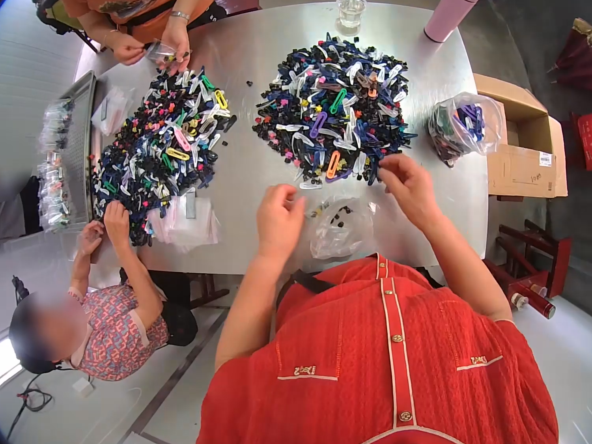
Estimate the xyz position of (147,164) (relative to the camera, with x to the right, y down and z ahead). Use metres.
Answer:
(-0.391, -0.147, 0.536)

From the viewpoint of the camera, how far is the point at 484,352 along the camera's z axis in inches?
6.57

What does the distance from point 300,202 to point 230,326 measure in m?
0.24

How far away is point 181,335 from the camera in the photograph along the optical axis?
2.680 feet

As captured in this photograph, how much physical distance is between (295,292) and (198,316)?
1.13m

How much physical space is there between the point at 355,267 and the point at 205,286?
3.546ft

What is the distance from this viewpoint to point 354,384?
0.573 ft

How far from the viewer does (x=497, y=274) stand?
2.859 ft

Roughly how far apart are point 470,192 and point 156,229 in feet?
2.61

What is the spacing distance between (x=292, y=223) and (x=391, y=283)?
0.18 metres

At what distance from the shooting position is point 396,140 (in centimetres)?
46.3

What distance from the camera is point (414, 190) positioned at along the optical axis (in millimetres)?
327

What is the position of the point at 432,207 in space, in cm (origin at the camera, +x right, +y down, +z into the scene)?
(20.7, -2.2, 32.8)

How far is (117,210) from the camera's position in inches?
21.06

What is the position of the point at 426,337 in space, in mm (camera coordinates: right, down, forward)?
(129, 117, 198)

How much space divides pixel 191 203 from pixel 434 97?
0.63m

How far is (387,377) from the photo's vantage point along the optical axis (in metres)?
0.17

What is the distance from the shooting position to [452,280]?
1.072 feet
